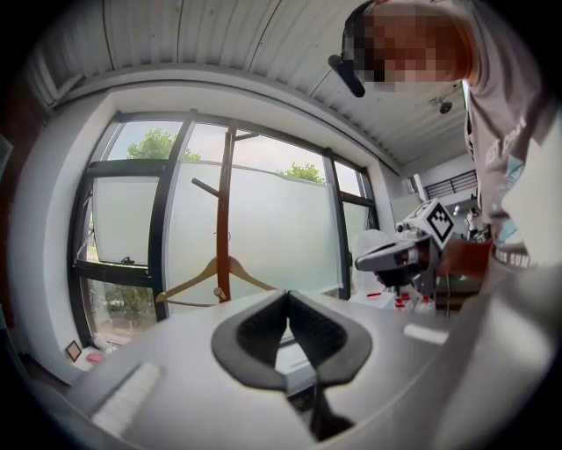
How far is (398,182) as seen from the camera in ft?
7.449

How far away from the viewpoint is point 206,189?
1.146 feet

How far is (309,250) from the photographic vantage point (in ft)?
4.289

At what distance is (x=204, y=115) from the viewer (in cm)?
103.3

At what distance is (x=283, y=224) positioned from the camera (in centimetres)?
123.5

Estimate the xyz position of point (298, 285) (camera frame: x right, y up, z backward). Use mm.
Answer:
(138, -580, -1183)

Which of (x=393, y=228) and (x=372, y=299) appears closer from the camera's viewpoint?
(x=372, y=299)

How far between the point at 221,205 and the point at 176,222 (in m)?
0.832

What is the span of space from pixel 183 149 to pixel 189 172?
236 mm

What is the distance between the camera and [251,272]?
102.9 centimetres

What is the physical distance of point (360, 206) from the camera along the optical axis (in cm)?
188.1

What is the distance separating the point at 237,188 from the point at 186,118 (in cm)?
90.4

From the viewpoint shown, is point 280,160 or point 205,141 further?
point 280,160

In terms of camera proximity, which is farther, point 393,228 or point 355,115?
point 393,228

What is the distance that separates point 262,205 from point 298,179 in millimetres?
519

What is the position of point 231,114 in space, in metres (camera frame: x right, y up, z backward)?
(-0.547, 1.151, -1.104)

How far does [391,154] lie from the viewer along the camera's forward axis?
6.744 feet
